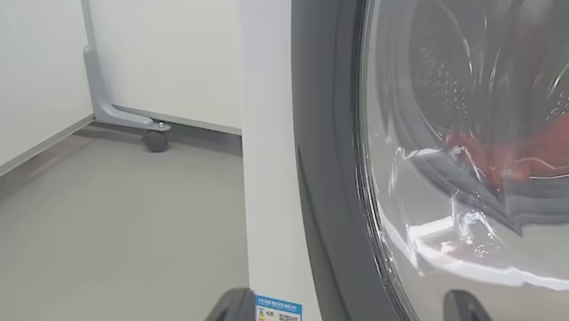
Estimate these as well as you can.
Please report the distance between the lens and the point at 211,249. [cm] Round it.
85
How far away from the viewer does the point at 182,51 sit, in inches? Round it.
43
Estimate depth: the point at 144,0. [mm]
1073
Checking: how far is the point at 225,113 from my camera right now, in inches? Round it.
44
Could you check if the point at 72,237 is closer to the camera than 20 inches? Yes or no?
no
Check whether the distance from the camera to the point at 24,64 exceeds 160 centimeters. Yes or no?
no
